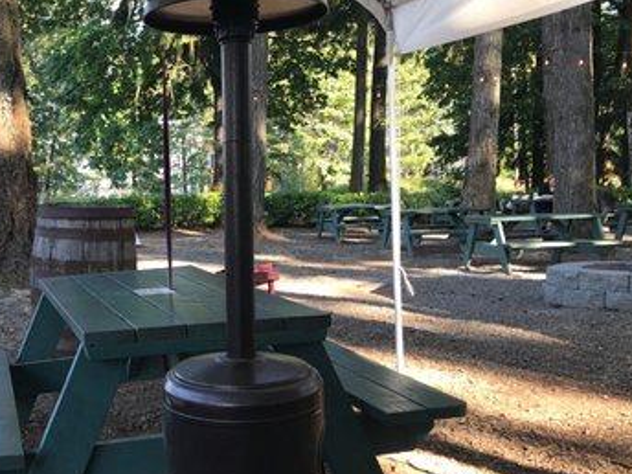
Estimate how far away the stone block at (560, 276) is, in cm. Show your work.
Opposite edges: (545, 275), (578, 275)
True size ≈ 32.1 cm
Size in the image = 578 − 545 = 33 px
Focal length ≈ 810 px
Depth = focal length × true size ÷ size in the image = 810 × 32.1 ÷ 33 = 787.9 cm
